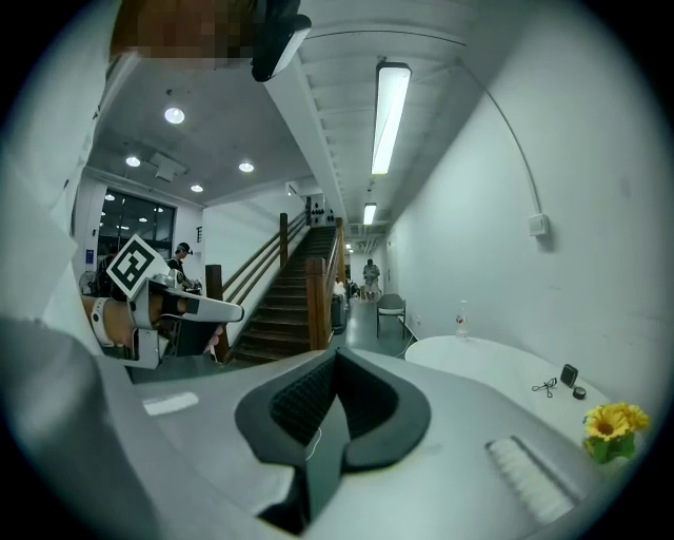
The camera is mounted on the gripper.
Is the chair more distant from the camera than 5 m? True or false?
False

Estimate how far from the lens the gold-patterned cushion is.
Not in the image

